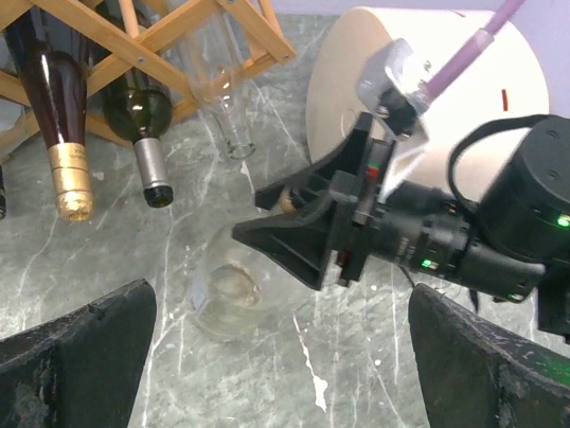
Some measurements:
In the frame, are the jaws right or left of the wine rack @ (137, 46)?
Right.
Would going 0.6 m forward take the gripper's fingertips beyond the wine rack @ (137, 46)?
Yes.
